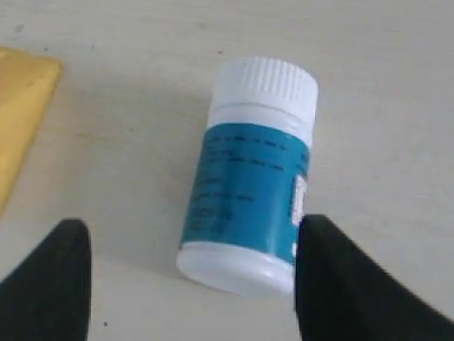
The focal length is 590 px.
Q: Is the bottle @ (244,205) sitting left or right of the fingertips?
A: right
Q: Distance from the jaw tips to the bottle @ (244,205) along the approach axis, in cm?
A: 4.7
